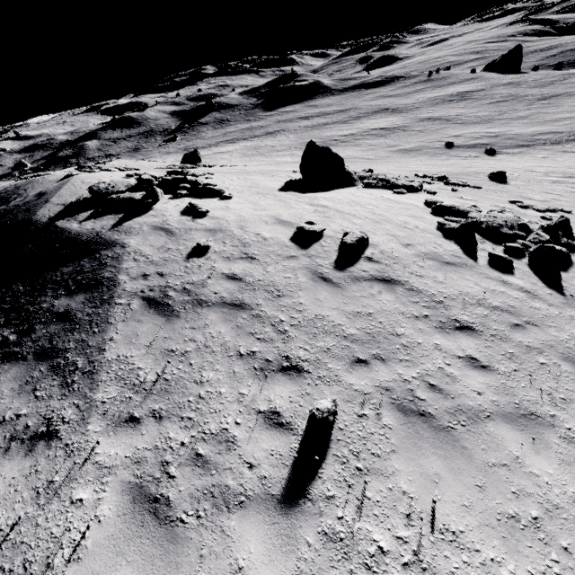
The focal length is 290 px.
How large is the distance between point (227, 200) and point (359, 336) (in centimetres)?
912

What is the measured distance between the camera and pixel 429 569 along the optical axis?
3336 mm

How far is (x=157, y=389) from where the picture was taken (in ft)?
16.9

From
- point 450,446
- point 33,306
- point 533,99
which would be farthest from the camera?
point 533,99

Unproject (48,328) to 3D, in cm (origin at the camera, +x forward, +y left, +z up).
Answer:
(677, 563, -96)

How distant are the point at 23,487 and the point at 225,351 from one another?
338 centimetres

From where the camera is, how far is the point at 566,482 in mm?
4121

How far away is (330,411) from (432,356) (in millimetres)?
2700

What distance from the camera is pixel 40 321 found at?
7039mm

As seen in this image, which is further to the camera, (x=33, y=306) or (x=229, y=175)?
(x=229, y=175)

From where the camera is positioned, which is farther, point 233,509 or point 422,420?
point 422,420

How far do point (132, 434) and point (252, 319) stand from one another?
3.07 metres

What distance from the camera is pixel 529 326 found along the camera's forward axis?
6.87m

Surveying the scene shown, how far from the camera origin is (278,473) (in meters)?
4.12

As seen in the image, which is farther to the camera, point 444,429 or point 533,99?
point 533,99

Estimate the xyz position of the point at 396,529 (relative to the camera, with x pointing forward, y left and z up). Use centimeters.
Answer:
(363, -138, -306)

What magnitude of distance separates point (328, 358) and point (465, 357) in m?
2.86

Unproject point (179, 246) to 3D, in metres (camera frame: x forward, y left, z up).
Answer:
(8.97, 3.38, 1.28)

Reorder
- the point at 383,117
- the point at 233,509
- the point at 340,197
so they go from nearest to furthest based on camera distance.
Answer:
the point at 233,509, the point at 340,197, the point at 383,117

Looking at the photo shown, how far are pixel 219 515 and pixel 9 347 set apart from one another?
6.27 m

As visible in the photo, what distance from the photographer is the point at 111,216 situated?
10.8 metres

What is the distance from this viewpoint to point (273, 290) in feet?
24.2

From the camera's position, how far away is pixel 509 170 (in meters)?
25.6
